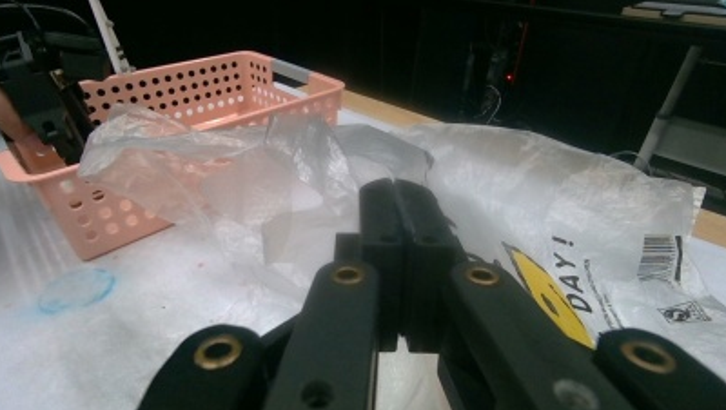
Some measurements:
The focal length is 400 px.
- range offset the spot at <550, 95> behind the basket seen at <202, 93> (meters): 1.25
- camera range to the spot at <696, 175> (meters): 1.39
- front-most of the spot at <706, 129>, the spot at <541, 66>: spot at <706, 129>
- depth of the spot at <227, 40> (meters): 1.15
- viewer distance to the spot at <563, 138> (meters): 1.76
